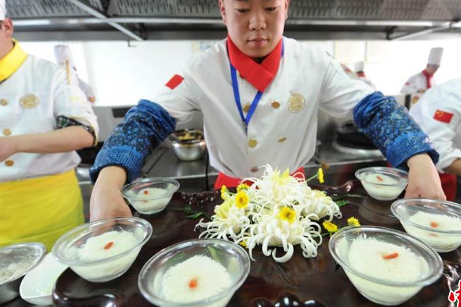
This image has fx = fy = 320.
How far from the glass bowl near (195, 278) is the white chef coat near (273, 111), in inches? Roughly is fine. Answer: 20 in
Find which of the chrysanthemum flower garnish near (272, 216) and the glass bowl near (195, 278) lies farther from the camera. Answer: the chrysanthemum flower garnish
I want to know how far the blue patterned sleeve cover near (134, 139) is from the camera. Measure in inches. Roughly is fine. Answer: 28 in
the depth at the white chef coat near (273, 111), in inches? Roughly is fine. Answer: 34 in
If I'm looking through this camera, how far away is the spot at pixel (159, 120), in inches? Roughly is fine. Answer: 30 in
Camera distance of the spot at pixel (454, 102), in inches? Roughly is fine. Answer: 47 in
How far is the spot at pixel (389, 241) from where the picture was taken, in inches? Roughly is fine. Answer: 20 in
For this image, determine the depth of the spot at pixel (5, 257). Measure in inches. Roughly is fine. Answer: 28 in
